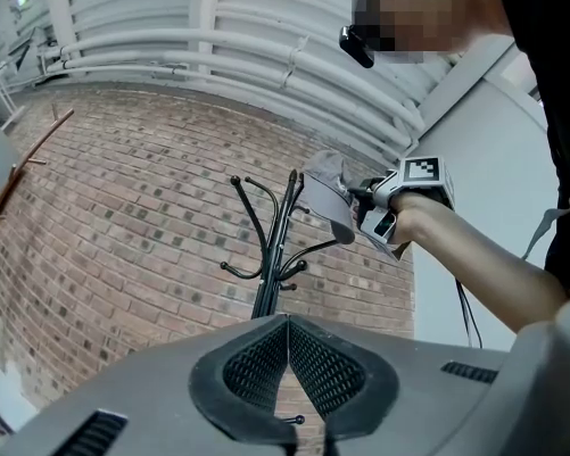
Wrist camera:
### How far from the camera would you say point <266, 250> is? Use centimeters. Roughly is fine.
Looks like 40cm.

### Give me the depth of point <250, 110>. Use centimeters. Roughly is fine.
It's roughly 109cm from the lens.

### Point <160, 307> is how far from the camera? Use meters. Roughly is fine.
The camera is 0.51m from point <160, 307>.

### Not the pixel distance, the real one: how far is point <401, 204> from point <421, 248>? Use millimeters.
1069mm

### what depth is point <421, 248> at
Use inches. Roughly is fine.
38in, roughly.

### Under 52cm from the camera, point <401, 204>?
Yes

